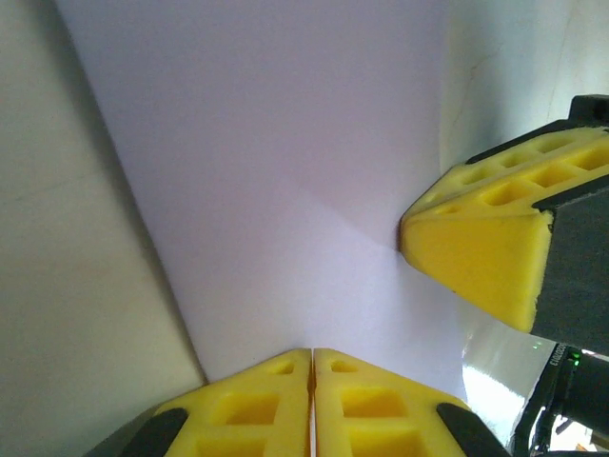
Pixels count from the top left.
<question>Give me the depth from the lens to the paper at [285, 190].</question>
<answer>8.1 centimetres</answer>
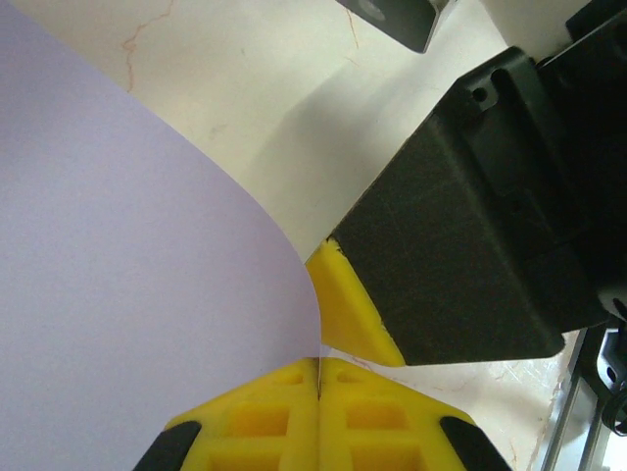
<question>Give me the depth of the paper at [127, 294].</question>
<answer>12.0 centimetres</answer>
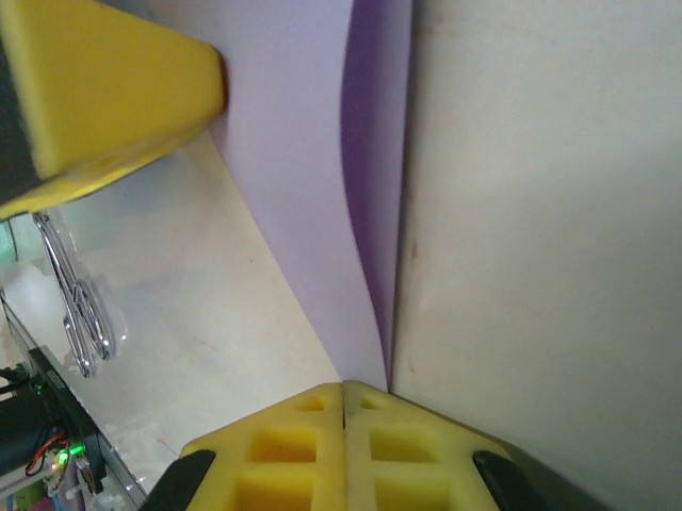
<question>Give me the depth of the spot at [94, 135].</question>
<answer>7.8 centimetres</answer>
